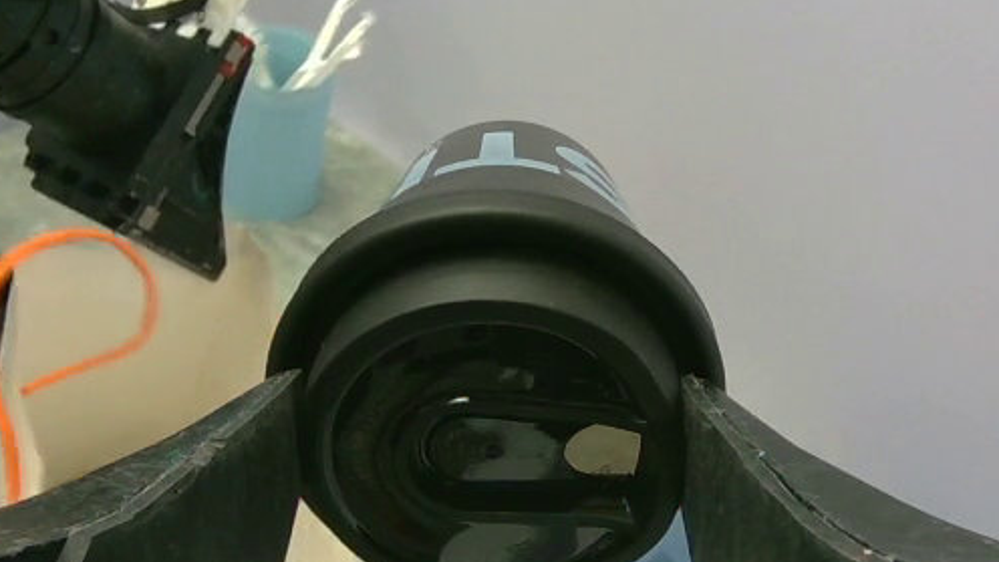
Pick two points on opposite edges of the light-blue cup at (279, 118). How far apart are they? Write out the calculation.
Physical size ≈ 18.6 cm
Opposite edges: (268, 219), (289, 29)
Size in pixels = √((289 - 268)² + (219 - 29)²) = 191 px
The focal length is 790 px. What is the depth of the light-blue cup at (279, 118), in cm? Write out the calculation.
Distance from the camera = focal length × physical size / size in pixels = 790 × 18.6 / 191 = 76.9 cm
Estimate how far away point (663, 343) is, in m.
0.138
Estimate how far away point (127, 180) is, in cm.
32.2
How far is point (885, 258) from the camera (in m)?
0.643
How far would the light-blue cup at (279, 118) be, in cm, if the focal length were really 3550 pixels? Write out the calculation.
Distance from the camera = focal length × physical size / size in pixels = 3550 × 18.6 / 191 = 345.7 cm
